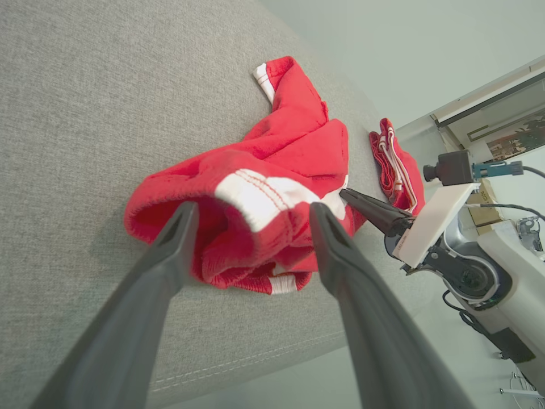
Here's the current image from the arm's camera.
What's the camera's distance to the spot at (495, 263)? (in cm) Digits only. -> 24.2
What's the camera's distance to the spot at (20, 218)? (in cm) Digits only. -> 11.8
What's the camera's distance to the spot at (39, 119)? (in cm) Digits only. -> 13.1
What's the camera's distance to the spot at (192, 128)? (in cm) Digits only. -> 20.5
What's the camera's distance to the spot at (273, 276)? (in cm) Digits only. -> 20.3
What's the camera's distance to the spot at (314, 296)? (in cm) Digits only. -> 26.8
